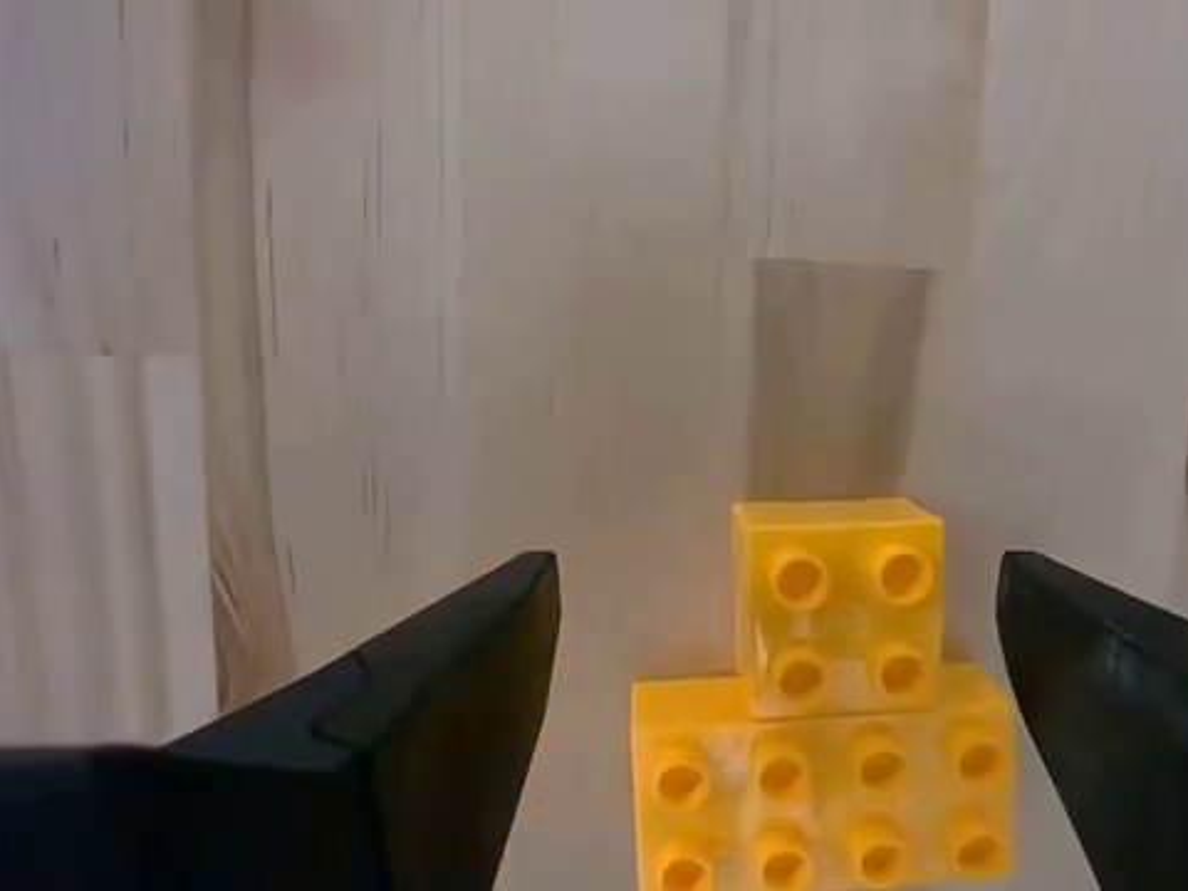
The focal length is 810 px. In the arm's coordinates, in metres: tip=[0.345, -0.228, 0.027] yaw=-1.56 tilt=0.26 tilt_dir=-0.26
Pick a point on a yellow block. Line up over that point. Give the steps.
Yellow block: pixel (837, 800)
Going straight down, the gripper lands at: (773, 568)
Gap right in the image ≈ 0.011 m
Gap up in the image ≈ -0.039 m
Image right, in the arm's axes = (cos(yaw), sin(yaw)) = (cos(-1.56), sin(-1.56)) = (0.011, -1.000)
Image up, in the arm's axes = (-sin(yaw), cos(yaw)) = (1.000, 0.011)
Move = gap right × image right + gap up × image up = 0.011 × (0.011, -1.000) + (-0.039) × (1.000, 0.011) = (-0.039, -0.011) m
Target = tip + move = (0.345, -0.228) + (-0.039, -0.011) = (0.306, -0.239) m
Distance to move = √((-0.039)² + (-0.011)²) = 0.041 m
Lined up before the move (within 0.02 m)? 0.041 ≥ 0.02, so no
